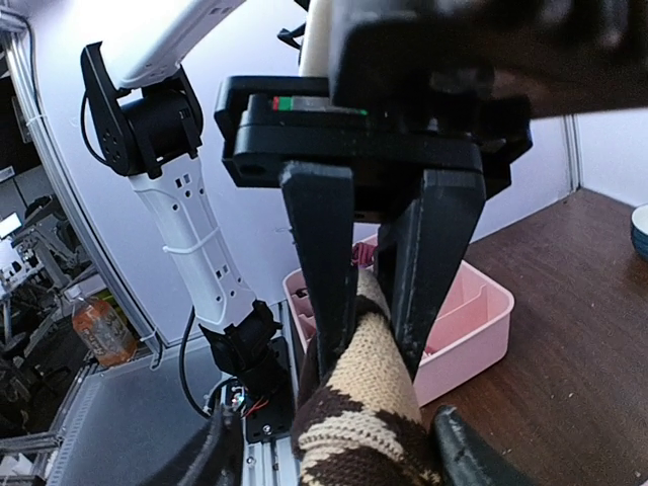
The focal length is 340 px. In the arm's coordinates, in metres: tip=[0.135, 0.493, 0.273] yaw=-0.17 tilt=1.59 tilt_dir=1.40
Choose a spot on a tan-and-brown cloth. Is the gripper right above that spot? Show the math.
Tan-and-brown cloth: at (358, 430)
Going straight down, the gripper lands at: (334, 424)
Gap right in the image ≈ 0.012 m
Gap up in the image ≈ -0.018 m
Image right, in the arm's axes = (cos(yaw), sin(yaw)) = (cos(-0.17), sin(-0.17)) = (0.986, -0.169)
Image up, in the arm's axes = (-sin(yaw), cos(yaw)) = (0.169, 0.986)
Move = gap right × image right + gap up × image up = 0.012 × (0.986, -0.169) + (-0.018) × (0.169, 0.986) = (0.009, -0.020) m
Target = tip + move = (0.135, 0.493) + (0.009, -0.020) = (0.144, 0.473) m
Distance to move = √(0.009² + (-0.020)²) = 0.022 m
Lined up (within 0.02 m)? 0.022 ≥ 0.02, so no
